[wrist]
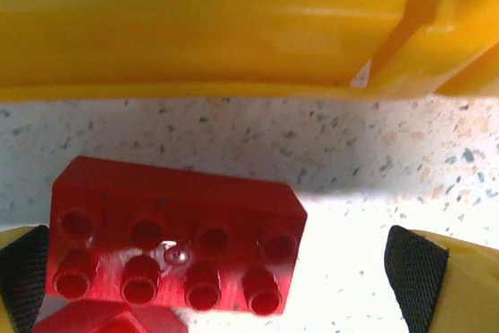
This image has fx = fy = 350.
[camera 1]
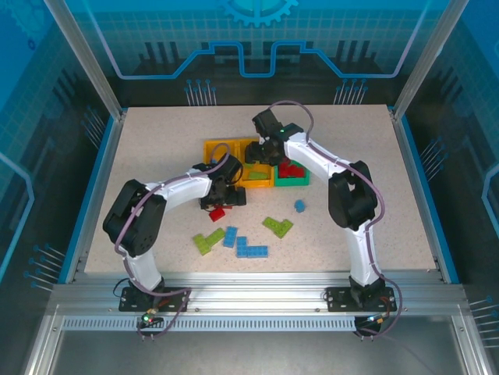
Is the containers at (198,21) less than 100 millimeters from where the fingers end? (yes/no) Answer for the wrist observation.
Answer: yes
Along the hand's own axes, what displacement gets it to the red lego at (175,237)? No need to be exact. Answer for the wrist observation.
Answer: 11 millimeters left; 6 millimeters up; 3 millimeters back
